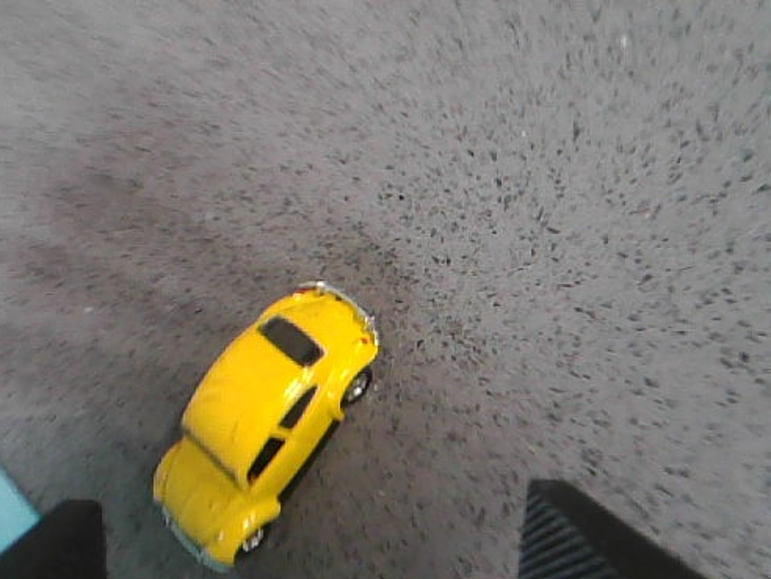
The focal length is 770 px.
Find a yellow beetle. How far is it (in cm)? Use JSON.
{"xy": [271, 399], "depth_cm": 25.2}
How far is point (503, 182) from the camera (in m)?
0.280
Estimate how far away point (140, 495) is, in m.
0.329
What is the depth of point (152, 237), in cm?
34.7
